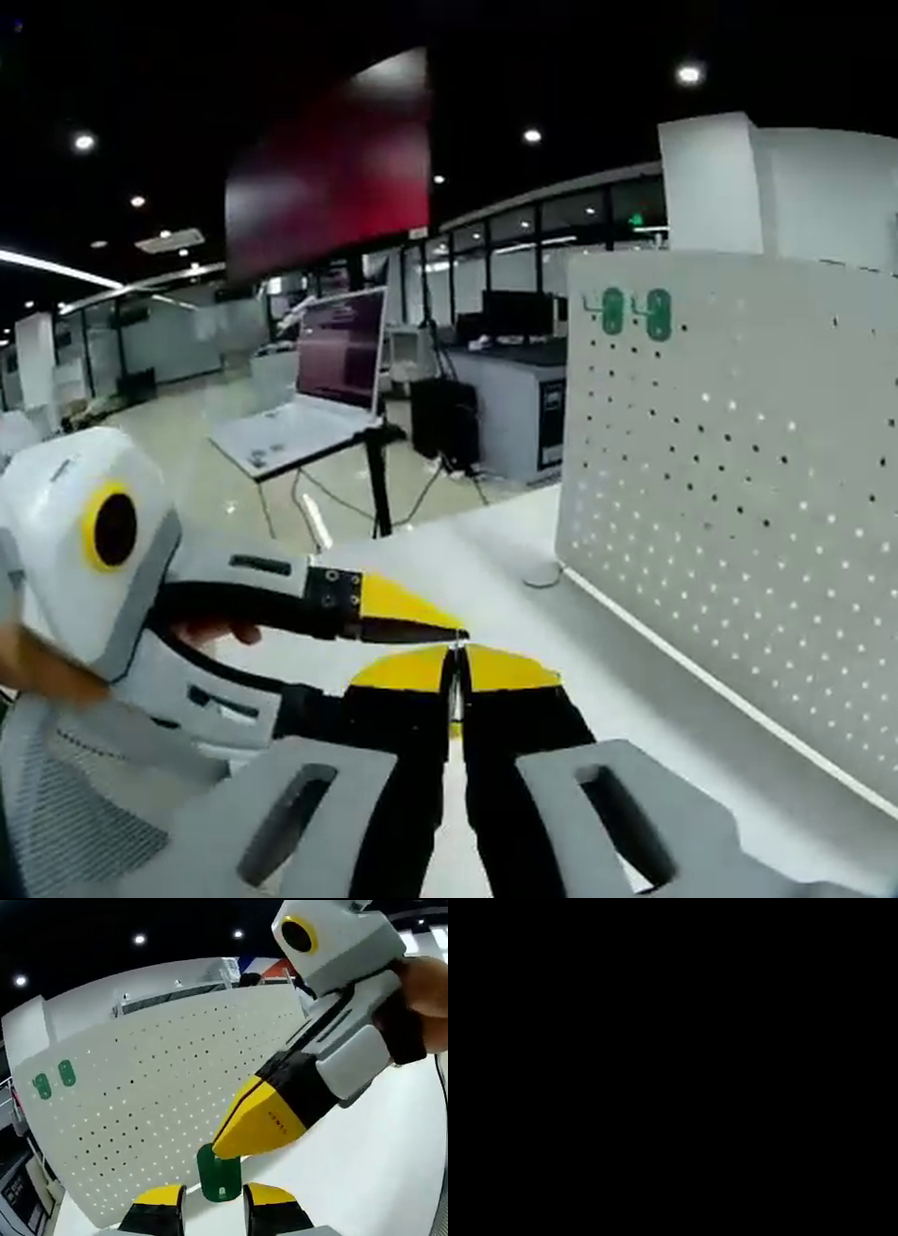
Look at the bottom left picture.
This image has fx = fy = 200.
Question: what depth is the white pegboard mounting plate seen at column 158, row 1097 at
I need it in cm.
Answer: Roughly 33.7 cm.

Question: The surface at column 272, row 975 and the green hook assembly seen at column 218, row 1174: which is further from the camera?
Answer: The surface at column 272, row 975.

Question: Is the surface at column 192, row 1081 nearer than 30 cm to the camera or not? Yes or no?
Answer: No.

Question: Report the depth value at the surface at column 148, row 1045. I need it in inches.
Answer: Roughly 13.1 in.

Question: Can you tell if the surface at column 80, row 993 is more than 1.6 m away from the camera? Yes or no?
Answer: Yes.

